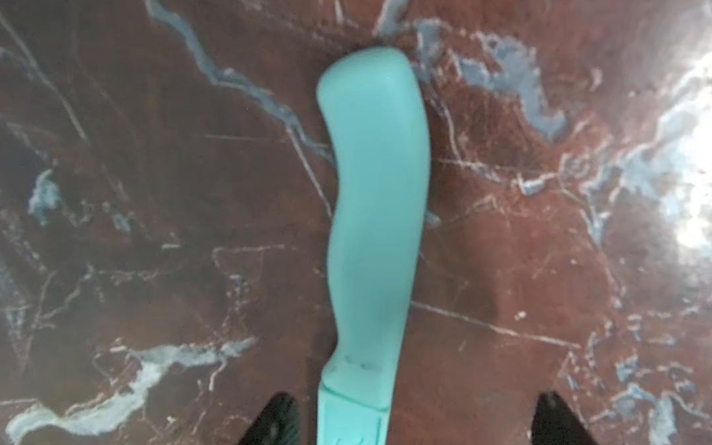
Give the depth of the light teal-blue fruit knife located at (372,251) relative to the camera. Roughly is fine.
95 mm.
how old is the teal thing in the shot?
Can't tell from the photo.
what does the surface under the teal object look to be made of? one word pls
Marble
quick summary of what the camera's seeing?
A teal, knife-like handle lying on a shiny reddish-brown veined surface, with two dark gripper tips at the bottom edge.
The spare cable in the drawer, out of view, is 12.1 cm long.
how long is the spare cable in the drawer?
12.1 cm
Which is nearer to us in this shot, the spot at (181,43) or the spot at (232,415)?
The spot at (181,43).
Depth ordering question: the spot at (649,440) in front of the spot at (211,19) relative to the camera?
No.
